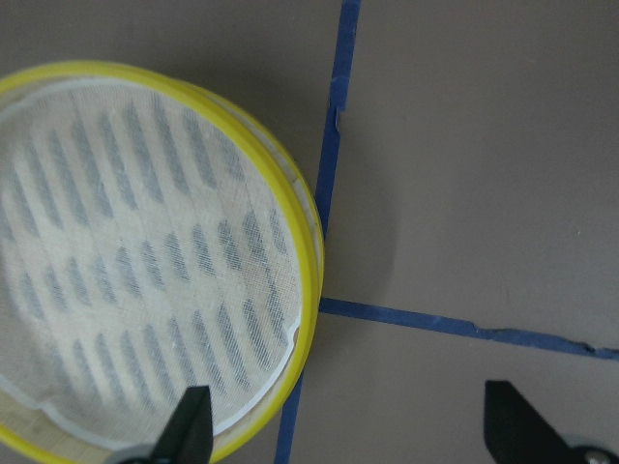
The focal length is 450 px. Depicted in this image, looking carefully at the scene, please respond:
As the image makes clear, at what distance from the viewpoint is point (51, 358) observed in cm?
27.5

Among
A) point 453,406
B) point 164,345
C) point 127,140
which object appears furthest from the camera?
point 453,406

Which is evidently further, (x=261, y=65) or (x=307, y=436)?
(x=307, y=436)

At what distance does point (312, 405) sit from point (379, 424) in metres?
0.046

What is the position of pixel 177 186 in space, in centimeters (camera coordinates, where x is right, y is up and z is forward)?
(-7.3, 2.5, 24.7)

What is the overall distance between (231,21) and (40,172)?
0.136 m

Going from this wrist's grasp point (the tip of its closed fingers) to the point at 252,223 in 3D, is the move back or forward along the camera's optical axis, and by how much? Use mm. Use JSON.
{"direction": "forward", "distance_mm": 86}

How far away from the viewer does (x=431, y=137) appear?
10.08 inches

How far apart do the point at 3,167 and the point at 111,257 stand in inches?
3.01

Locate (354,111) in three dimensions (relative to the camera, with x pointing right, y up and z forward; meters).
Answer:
(0.024, 0.069, 0.256)

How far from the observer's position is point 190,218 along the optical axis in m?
0.250

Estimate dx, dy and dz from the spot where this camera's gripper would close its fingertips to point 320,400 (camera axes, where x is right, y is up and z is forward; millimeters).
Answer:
(-6, -54, 136)

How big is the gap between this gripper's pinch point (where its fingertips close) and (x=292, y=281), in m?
0.097

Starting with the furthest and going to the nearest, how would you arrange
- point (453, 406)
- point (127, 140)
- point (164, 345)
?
1. point (453, 406)
2. point (164, 345)
3. point (127, 140)

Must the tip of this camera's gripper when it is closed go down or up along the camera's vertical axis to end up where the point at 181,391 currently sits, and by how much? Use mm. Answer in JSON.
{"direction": "down", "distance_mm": 39}

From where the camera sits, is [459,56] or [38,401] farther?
[38,401]

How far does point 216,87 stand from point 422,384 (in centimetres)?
22.2

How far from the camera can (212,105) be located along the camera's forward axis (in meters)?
0.205

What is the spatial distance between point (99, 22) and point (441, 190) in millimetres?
220

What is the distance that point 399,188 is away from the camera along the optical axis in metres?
0.263

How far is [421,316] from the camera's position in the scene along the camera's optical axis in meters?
0.279

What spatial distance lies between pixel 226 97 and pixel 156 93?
0.045 m

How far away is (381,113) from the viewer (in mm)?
255

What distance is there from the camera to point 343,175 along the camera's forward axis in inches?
10.40

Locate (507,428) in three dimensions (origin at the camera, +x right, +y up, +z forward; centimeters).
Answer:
(5.6, -5.6, 12.8)

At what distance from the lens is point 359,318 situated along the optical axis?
0.926 feet
